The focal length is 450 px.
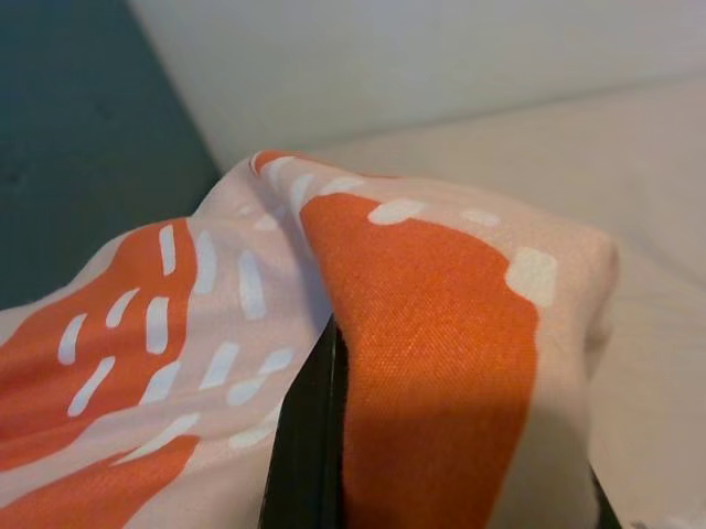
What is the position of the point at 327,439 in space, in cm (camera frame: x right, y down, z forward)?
(-0.3, 2.6, 6.4)

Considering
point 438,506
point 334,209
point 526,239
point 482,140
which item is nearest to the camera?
point 438,506

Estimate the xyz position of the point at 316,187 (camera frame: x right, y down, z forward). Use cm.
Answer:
(-0.9, -1.7, 10.8)

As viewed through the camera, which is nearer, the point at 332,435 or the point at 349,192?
the point at 332,435

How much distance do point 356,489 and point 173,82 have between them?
989 mm

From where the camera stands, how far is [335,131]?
926 millimetres

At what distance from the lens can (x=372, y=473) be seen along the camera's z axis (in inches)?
2.40

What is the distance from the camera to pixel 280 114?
0.915 meters

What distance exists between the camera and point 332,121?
91.4 cm

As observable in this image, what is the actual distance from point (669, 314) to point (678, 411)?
10.8 cm

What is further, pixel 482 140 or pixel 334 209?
pixel 482 140

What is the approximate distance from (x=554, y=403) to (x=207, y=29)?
94.8cm

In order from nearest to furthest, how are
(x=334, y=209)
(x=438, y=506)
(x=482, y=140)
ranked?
(x=438, y=506)
(x=334, y=209)
(x=482, y=140)

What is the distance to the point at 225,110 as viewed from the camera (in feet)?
3.031

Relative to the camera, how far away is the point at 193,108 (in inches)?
36.56

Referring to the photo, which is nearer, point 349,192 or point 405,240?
point 405,240

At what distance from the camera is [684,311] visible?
44.6 cm

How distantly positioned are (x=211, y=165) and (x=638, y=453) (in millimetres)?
913

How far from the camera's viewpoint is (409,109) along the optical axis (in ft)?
2.908

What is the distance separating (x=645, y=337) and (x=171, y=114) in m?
0.895

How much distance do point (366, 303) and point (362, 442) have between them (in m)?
0.020

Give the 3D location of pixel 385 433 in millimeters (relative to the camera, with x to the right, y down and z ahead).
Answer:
(5, 23, 60)

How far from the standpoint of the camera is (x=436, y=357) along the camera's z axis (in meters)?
0.060
